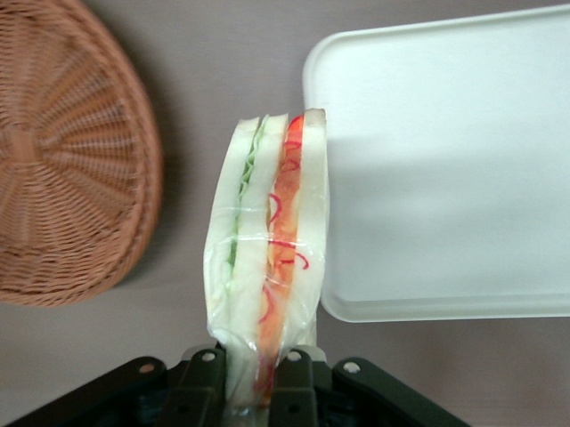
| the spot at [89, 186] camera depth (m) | 0.327 |
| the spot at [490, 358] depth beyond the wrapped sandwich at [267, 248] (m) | 0.223 |
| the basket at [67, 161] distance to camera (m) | 0.321 |
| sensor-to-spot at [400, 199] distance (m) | 0.315 |
